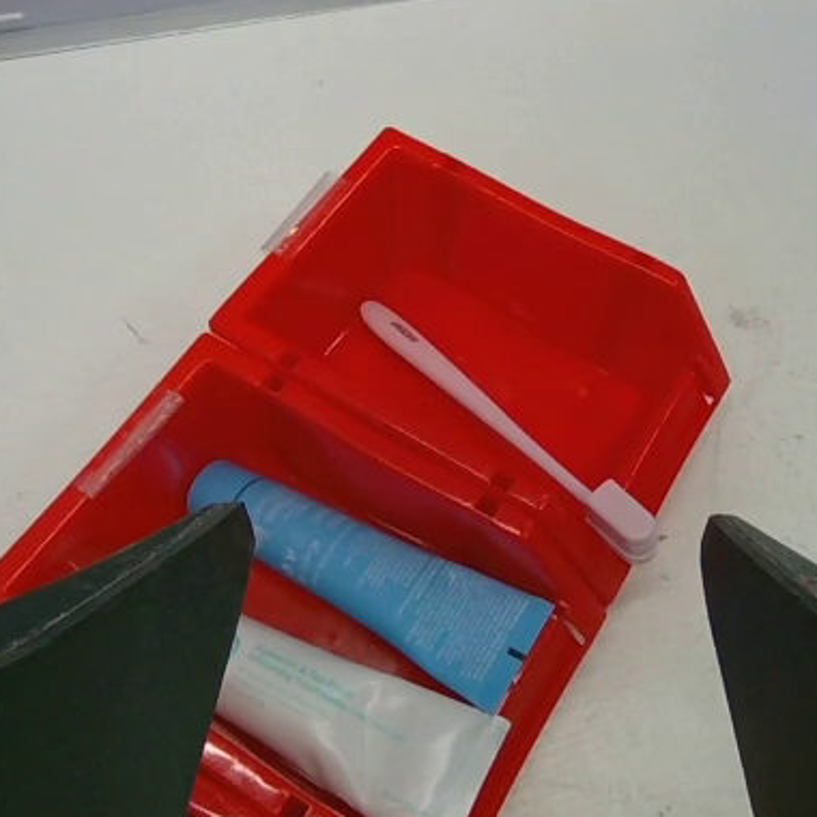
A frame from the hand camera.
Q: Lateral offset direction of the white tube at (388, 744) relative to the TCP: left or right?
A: left
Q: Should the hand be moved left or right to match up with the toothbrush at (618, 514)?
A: right
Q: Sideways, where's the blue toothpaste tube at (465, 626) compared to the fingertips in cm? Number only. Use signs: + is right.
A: -0.8
